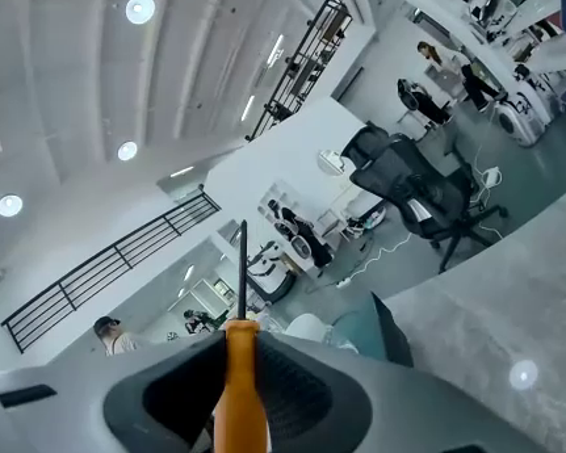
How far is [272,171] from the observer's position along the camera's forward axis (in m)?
4.226

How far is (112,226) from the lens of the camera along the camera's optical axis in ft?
11.885

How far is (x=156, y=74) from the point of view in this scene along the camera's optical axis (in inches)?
147.01

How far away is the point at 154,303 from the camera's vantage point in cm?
436.5

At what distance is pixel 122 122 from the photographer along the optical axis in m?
3.912

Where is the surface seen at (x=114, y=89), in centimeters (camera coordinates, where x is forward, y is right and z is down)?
(315.6, -380.7, -342.0)

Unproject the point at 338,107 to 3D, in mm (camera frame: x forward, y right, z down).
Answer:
(3222, 1016, -2058)

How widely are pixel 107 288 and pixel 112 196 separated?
8.158 feet

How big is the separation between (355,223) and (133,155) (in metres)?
5.112

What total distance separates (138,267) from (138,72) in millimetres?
4822

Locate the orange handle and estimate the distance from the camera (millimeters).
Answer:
(239,410), 76 millimeters

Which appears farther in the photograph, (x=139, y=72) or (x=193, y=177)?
(x=193, y=177)

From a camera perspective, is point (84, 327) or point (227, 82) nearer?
point (84, 327)

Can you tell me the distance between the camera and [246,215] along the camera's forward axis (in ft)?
16.598

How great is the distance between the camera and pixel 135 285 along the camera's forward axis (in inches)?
131.34

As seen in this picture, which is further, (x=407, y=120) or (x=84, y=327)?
(x=407, y=120)

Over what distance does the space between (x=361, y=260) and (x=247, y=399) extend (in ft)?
9.395

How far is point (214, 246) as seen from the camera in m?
5.402
